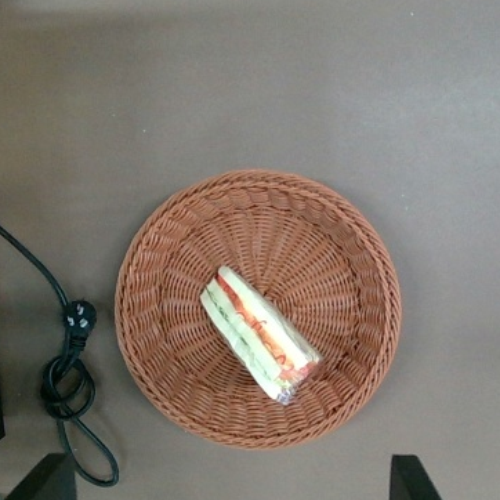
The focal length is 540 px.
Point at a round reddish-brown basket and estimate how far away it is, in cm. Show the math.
Pixel: (163, 352)
Opposite edges: (115, 309), (401, 309)
Apparent span = 401 - 115 = 286 px
True span ≈ 29.0 cm
Depth = focal length * true span / apparent span = 540 * 29.0 / 286 = 54.8 cm
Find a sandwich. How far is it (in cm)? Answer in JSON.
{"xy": [258, 336], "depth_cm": 51.3}
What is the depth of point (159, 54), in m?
0.553
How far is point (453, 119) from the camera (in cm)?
56.3
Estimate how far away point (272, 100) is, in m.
0.560
